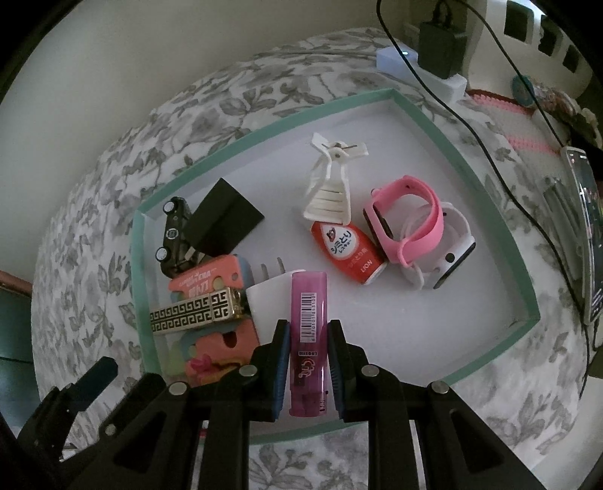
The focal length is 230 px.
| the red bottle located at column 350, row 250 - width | 27 millimeters |
